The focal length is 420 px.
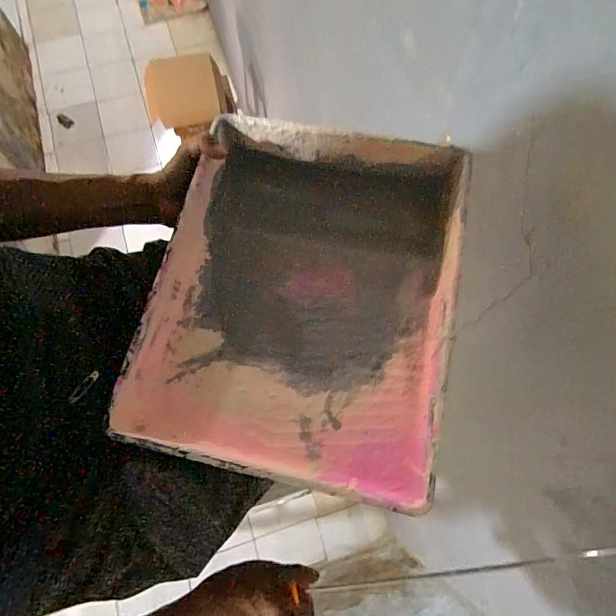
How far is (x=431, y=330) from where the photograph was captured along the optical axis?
0.409 m

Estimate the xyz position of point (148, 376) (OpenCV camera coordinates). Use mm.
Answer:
(-151, 65, 396)

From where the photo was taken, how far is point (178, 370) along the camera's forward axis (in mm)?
402

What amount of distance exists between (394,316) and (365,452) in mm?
136

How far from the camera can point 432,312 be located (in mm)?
413

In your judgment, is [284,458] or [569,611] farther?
[569,611]

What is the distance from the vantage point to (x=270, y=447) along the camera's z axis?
1.227 ft

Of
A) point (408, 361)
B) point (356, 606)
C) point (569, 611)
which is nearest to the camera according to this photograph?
point (408, 361)

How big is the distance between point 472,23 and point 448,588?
1357 mm

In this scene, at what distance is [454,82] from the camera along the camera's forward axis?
24.04 inches

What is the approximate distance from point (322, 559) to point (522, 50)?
84.20 inches

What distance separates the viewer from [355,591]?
147.3cm

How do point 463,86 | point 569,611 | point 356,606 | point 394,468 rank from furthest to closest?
point 356,606 → point 569,611 → point 463,86 → point 394,468

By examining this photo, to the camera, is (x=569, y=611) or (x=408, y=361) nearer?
(x=408, y=361)

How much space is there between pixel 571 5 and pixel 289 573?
2.200ft

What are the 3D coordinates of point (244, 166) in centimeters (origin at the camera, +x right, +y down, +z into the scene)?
(-7.2, -16.2, 48.1)

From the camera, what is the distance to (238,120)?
464 mm

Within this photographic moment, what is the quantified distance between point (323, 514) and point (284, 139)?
6.848 feet

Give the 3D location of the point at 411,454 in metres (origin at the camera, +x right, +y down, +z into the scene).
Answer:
(0.090, 0.128, 0.368)

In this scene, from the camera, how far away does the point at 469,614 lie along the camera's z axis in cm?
106.1

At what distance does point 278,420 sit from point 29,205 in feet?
1.104

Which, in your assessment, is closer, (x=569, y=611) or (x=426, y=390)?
(x=426, y=390)

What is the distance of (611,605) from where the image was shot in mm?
604
